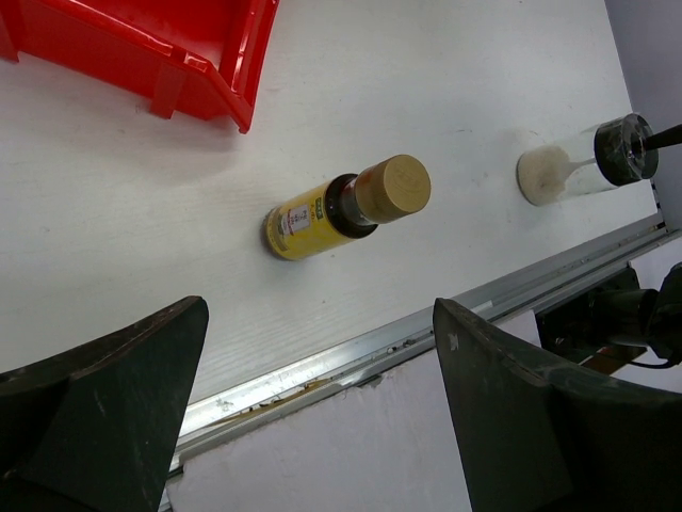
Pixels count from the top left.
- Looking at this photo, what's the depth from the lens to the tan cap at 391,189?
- 0.188 m
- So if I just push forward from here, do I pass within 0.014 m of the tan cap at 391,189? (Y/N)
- N
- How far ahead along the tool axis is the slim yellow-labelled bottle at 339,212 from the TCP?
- 0.078 m
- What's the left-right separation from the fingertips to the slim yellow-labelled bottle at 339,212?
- right by 0.008 m
